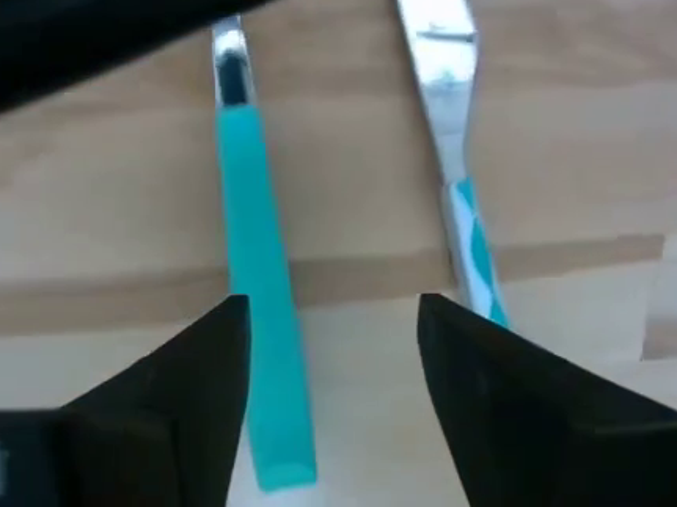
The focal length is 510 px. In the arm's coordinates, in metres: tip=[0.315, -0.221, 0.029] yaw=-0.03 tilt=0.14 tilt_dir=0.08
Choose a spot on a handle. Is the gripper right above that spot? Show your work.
Handle: pixel (281, 438)
Where the gripper would land: (313, 255)
Gap right in the picture ~ -0.010 m
Gap up in the picture ~ -0.055 m
Picture right, in the arm's axes = (cos(yaw), sin(yaw)) = (cos(-0.03), sin(-0.03)) = (1.000, -0.030)
Picture up, in the arm's axes = (-sin(yaw), cos(yaw)) = (0.030, 1.000)
Move = gap right * picture right + gap up * picture up = -0.010 * (1.000, -0.030) + (-0.055) * (0.030, 1.000) = (-0.012, -0.055) m
New position = tip + move = (0.315, -0.221) + (-0.012, -0.055) = (0.303, -0.276) m
Distance to move = sqrt((-0.012)**2 + (-0.055)**2) = 0.056 m
Lined up (within 0.02 m)? 0.056 >= 0.02, so no
